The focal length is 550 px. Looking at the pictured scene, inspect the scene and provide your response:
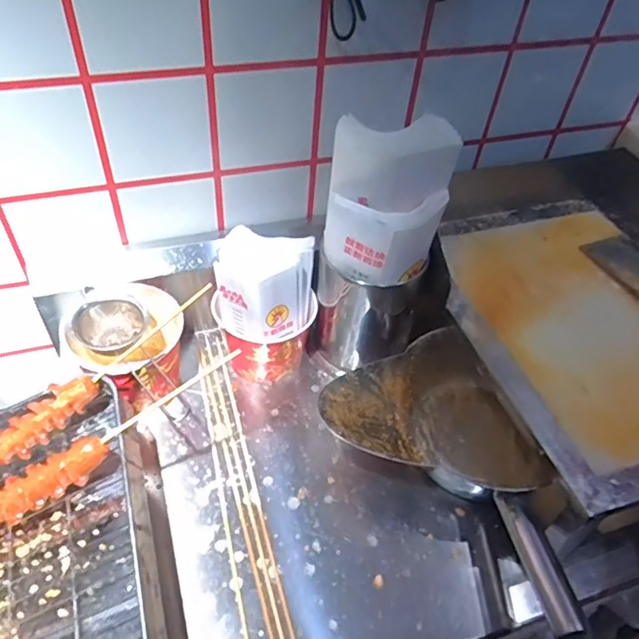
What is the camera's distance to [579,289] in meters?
0.660

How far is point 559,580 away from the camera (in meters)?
0.480

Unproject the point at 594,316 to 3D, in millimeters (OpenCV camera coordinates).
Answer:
(316, -3, 635)

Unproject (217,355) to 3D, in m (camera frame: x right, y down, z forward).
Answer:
(-0.135, 0.048, 0.719)

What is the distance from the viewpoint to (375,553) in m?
0.556

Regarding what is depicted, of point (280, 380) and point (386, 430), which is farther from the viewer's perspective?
point (280, 380)

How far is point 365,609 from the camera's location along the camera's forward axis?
52.3cm

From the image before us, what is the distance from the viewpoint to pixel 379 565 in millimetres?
548

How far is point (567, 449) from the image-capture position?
1.699 feet

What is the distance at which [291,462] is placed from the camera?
0.621 metres

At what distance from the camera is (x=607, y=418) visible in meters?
0.561

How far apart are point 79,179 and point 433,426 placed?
0.492 m

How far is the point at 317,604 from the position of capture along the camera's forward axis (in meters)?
0.520

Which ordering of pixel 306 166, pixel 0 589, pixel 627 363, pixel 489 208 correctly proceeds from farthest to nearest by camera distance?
pixel 489 208 → pixel 306 166 → pixel 627 363 → pixel 0 589

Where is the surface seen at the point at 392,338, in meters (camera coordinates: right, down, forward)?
(0.096, 0.024, 0.722)

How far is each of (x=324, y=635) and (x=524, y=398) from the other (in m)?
0.297

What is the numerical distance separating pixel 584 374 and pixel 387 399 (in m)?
0.210

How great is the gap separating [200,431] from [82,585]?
21.8 centimetres

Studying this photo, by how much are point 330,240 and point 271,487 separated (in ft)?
0.913

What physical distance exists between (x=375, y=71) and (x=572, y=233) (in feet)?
1.096

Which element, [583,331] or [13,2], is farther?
[583,331]

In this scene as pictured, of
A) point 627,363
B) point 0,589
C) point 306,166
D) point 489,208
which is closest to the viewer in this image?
point 0,589

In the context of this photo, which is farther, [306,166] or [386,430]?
[306,166]
